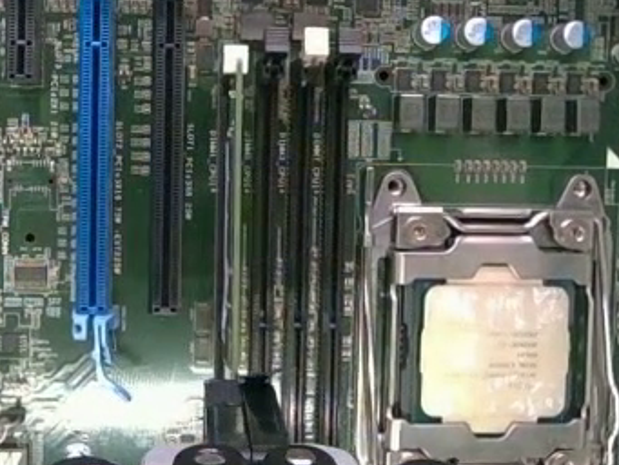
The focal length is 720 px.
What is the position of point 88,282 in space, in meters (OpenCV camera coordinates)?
(-0.062, 0.014, 0.197)

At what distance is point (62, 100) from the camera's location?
0.645ft

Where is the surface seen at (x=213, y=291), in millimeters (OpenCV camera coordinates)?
(-28, 17, 210)

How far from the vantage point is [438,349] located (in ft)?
0.71

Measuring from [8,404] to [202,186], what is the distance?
8.6 centimetres

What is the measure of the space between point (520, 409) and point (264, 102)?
0.383ft

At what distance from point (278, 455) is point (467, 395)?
0.387ft

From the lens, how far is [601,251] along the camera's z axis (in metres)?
0.22

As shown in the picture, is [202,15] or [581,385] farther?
[581,385]

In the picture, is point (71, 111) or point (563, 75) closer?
point (71, 111)

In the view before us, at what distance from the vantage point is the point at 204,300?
210 mm

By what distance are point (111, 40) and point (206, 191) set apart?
0.166ft

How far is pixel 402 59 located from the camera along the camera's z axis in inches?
8.33

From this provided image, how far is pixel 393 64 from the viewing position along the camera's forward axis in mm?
211

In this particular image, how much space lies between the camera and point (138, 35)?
0.651ft

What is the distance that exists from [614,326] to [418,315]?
6.2cm

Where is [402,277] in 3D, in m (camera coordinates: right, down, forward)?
(0.026, 0.013, 0.214)

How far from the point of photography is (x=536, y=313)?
0.723ft

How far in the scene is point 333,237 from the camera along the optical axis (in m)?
0.21
